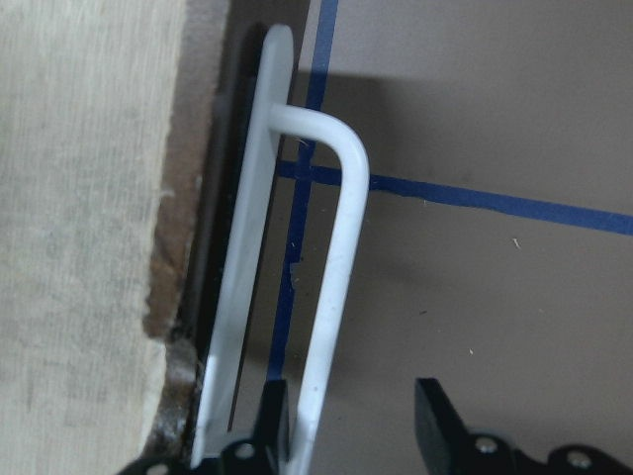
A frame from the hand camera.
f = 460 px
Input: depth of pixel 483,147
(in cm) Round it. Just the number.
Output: 24
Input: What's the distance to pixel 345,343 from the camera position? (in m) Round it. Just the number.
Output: 0.27
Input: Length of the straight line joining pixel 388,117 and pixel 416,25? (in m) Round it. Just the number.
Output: 0.05
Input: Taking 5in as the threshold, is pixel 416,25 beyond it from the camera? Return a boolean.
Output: true
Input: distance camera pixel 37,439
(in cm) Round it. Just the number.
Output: 18
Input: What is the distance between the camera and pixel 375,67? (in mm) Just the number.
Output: 252
